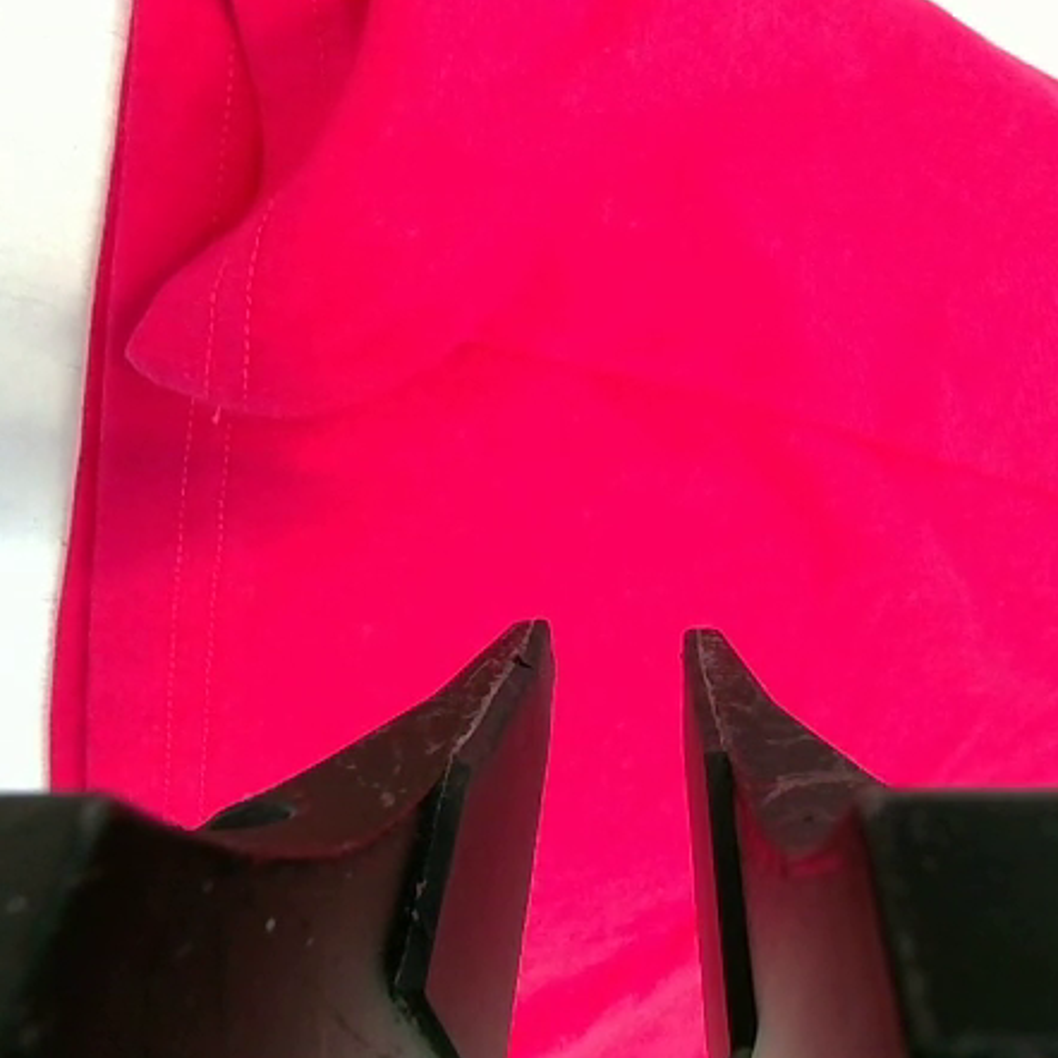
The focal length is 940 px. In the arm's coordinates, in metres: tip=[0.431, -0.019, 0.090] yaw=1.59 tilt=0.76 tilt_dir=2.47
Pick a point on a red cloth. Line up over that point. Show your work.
Red cloth: at (635, 300)
Going straight down, the gripper lands at: (461, 532)
Error right in the image ≈ 0.040 m
Error up in the image ≈ 0.048 m
Image right, in the arm's axes = (cos(yaw), sin(yaw)) = (cos(1.59), sin(1.59)) = (-0.019, 1.000)
Image up, in the arm's axes = (-sin(yaw), cos(yaw)) = (-1.000, -0.019)
Move = error right × image right + error up × image up = 0.040 × (-0.019, 1.000) + 0.048 × (-1.000, -0.019) = (-0.049, 0.039) m
New position = tip + move = (0.431, -0.019) + (-0.049, 0.039) = (0.382, 0.020) m
Length of the move = √((-0.049)² + 0.039²) = 0.063 m
Lined up before moving (within 0.02 m)? 0.063 ≥ 0.02, so no
